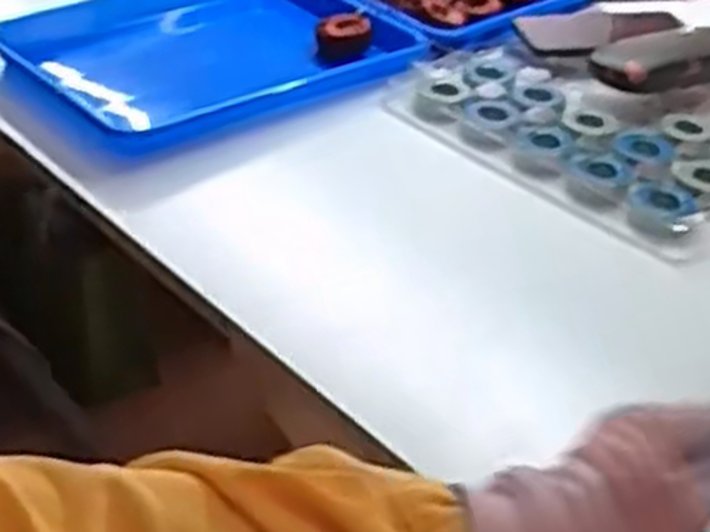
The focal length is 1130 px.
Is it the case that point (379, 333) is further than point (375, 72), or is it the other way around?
point (375, 72)

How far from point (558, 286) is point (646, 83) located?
0.218 metres

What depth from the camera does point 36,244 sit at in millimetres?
1653

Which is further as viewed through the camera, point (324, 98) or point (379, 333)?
point (324, 98)

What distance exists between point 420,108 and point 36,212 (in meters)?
0.866

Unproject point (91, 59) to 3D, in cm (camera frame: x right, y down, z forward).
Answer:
(-23.4, -18.3, 98.6)

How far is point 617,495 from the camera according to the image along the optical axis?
439mm

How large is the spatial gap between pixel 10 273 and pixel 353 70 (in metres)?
0.936

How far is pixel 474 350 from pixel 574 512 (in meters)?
0.385

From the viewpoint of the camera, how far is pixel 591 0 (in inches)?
44.02

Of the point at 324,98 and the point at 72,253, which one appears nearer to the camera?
the point at 324,98

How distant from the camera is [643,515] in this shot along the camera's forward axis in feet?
1.437

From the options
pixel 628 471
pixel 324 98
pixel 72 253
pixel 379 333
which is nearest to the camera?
pixel 628 471

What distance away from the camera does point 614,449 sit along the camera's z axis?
0.452 meters

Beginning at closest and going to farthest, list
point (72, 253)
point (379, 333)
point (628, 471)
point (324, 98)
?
point (628, 471) → point (379, 333) → point (324, 98) → point (72, 253)

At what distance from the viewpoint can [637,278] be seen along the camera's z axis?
0.790 meters

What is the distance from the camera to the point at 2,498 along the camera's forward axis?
1.185 ft

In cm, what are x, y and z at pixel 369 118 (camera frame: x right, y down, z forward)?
(1.2, -12.2, 93.1)

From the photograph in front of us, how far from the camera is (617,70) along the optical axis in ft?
3.008

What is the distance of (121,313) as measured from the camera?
168.7 cm

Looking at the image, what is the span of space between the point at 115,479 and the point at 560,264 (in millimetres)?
496

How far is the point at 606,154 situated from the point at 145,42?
441 millimetres

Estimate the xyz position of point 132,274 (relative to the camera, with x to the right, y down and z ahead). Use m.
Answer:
(-0.326, 0.012, 1.651)
